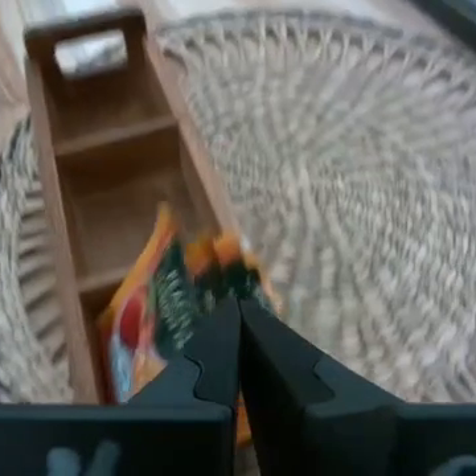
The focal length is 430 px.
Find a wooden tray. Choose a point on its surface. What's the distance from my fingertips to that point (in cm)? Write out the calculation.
Where the fingertips would meet: at (237, 313), depth ≈ 10.9 cm
Wooden tray: at (122, 158), depth ≈ 22.5 cm
Forward = object depth - fingertip depth = 22.5 - 10.9 = 11.6 cm
Right of the fingertips ≈ -4.9 cm
Down from the fingertips ≈ -6.2 cm
Distance = √(forward² + right² + down²) = √(11.6² + (-4.9)² + (-6.2)²) = 14.0 cm
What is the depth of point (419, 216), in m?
0.24
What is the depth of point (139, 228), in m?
0.23
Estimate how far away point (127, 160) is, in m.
0.23
